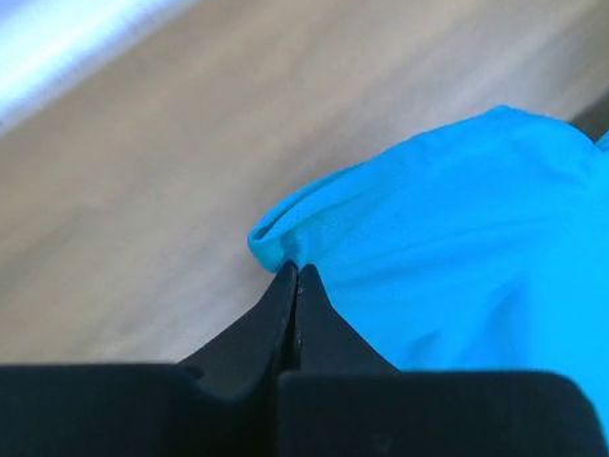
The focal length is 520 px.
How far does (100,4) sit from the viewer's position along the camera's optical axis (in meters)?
0.34

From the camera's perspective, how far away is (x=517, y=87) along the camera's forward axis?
1.099ft

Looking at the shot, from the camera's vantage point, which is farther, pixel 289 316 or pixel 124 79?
pixel 124 79

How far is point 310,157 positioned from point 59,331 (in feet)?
0.62

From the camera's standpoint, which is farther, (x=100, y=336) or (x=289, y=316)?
(x=100, y=336)

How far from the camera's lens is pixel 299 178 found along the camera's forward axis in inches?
12.98

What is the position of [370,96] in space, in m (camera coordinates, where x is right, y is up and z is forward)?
(0.043, 0.086, 0.334)

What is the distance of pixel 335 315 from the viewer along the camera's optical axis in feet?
0.34

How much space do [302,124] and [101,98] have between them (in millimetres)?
129

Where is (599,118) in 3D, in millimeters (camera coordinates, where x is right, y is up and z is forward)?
(195, 73, 334)

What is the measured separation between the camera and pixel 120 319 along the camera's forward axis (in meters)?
0.32

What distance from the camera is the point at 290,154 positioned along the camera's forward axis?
331mm

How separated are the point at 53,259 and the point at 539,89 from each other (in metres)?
0.33

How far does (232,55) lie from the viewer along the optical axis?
0.34 meters

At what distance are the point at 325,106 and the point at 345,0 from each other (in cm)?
7.4

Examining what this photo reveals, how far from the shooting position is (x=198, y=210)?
0.33m

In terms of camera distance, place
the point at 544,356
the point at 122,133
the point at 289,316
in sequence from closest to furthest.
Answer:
the point at 289,316, the point at 544,356, the point at 122,133

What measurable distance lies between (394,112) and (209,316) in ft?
0.57

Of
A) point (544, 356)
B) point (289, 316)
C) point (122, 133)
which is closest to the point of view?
point (289, 316)

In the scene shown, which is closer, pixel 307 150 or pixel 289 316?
pixel 289 316

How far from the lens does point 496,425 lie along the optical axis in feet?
0.10

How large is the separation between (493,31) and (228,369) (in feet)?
1.09

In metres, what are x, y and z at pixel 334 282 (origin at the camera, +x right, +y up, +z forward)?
(0.016, -0.028, 0.271)
